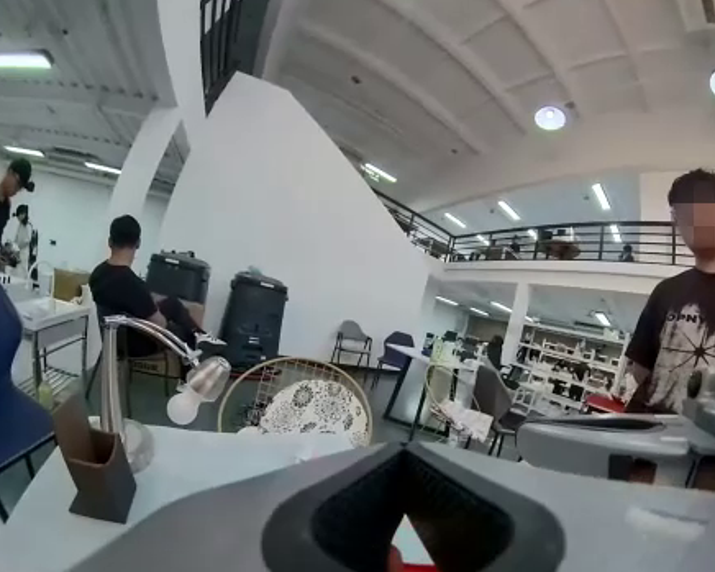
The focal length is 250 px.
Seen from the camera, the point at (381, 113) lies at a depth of 5.02 m.
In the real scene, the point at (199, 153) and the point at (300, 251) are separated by 1.78 m, point to point.
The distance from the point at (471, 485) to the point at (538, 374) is 4.75 m.
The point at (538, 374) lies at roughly 3.39 m from the camera.
